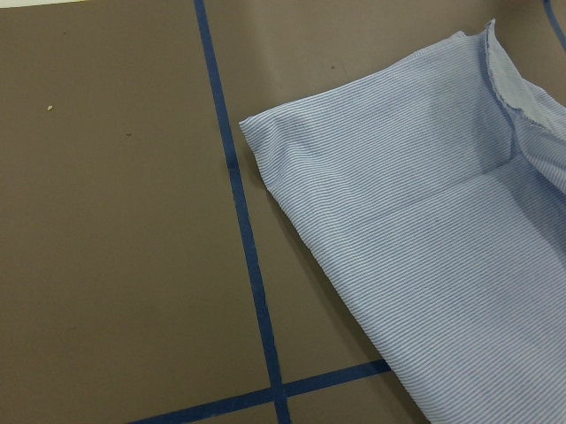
Q1. Tell me if the spot at (422, 213) is farther away than the spot at (340, 402).
A1. Yes.

Q2. Depth estimate for the spot at (57, 145), please. (in centimetres) Round it.
A2. ~36 cm.

Q3. Where along the depth axis is the spot at (496, 85), counting from the camera in centimetres? Round it.
A3. ~43 cm.

Q4. How far off is the spot at (461, 406) from whoever took this picture in centimetres? Round it.
A4. ~30 cm.

